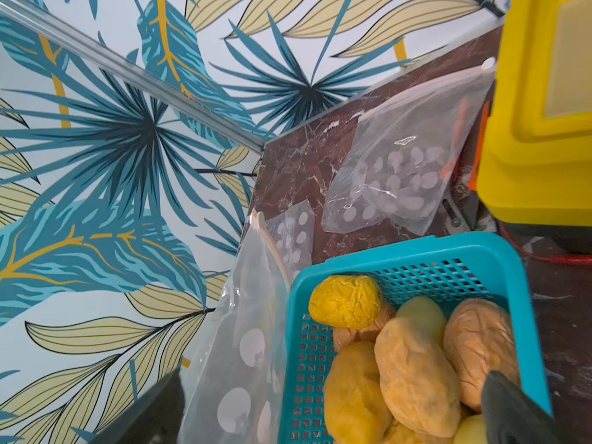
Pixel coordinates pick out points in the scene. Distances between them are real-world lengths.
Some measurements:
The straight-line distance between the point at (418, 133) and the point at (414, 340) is 0.283m.
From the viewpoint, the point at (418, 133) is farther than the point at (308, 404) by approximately 0.059m.
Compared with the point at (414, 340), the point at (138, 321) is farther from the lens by 0.498m.
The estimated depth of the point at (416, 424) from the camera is 0.228m.
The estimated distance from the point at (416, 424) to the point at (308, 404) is 0.151m.
